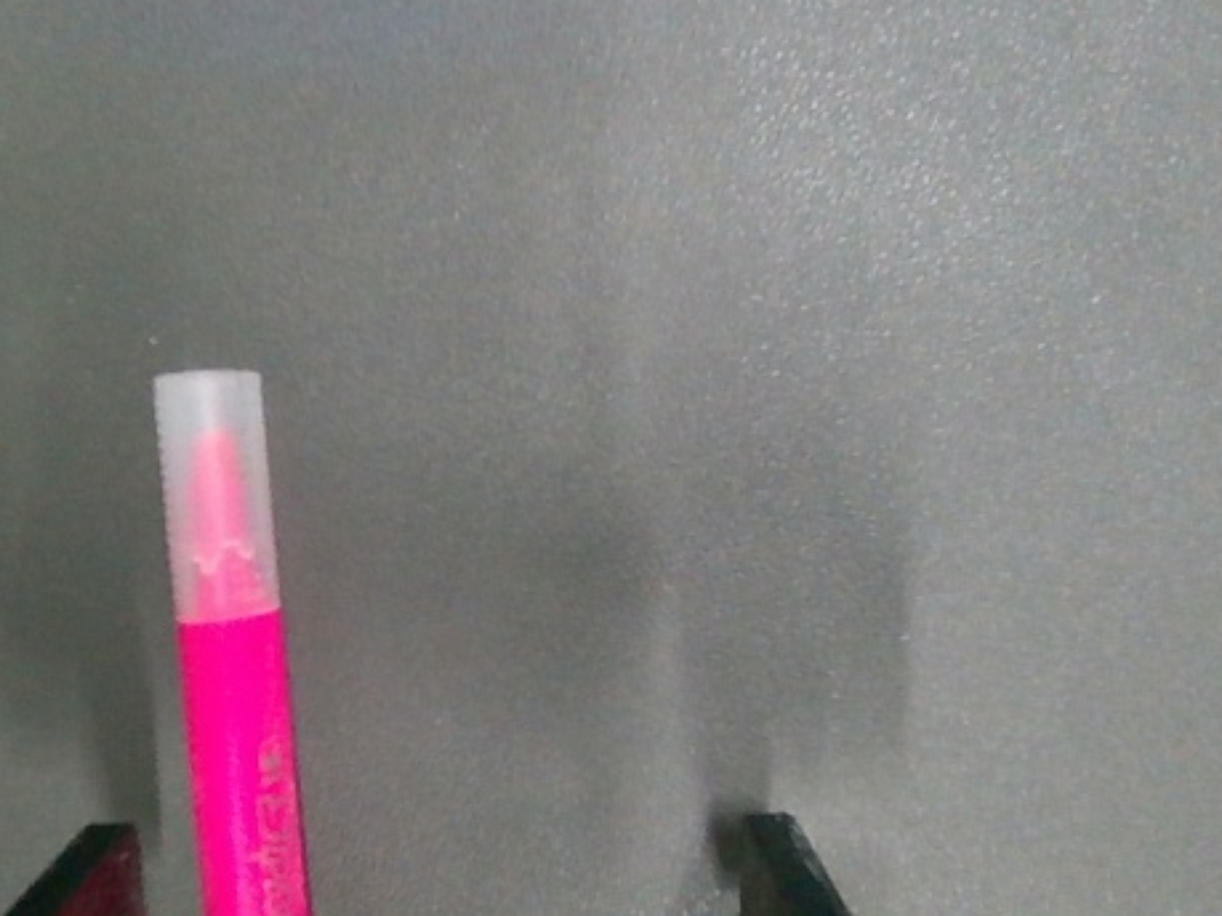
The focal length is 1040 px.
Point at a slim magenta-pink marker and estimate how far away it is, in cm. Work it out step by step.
Pixel: (211, 419)
Endpoints: (190, 754), (293, 743)
Size in the image = √((293 - 190)² + (754 - 743)²) = 104 px
True size ≈ 1.4 cm
Distance = focal length × true size / size in the image = 1040 × 1.4 / 104 = 14.0 cm
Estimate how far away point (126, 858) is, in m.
0.145
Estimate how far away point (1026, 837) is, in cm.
15.0
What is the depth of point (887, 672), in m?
0.150
